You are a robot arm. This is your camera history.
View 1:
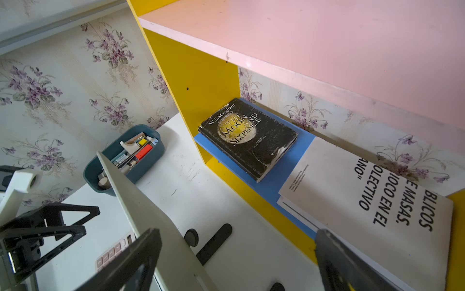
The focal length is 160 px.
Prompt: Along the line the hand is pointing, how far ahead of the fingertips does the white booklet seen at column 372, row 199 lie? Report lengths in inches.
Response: Around 5.7 inches forward.

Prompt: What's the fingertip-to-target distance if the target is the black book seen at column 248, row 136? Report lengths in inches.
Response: That's about 12.7 inches.

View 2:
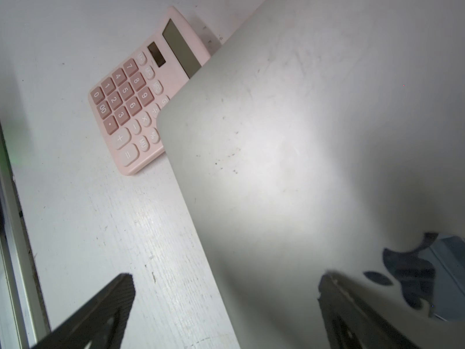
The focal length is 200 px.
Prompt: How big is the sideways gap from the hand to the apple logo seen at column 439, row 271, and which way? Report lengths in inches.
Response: About 3.4 inches right.

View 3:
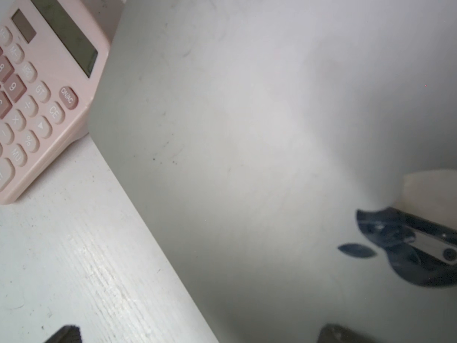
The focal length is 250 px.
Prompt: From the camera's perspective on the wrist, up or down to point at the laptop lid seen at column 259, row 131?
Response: Up, toward the laptop lid seen at column 259, row 131.

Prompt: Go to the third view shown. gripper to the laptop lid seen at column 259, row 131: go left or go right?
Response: That's right.

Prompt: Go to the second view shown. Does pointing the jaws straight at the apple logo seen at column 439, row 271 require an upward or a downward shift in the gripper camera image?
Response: Shift up.

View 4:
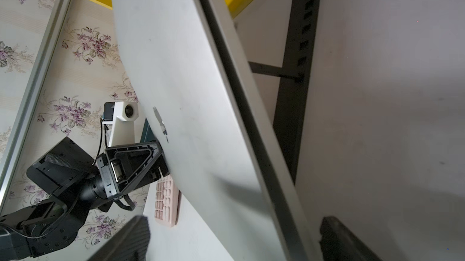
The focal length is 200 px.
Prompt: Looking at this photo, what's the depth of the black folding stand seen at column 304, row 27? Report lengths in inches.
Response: Approximately 6.4 inches.

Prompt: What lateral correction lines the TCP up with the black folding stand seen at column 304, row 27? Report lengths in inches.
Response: Around 2.3 inches right.

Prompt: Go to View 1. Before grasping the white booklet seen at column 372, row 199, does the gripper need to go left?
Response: no

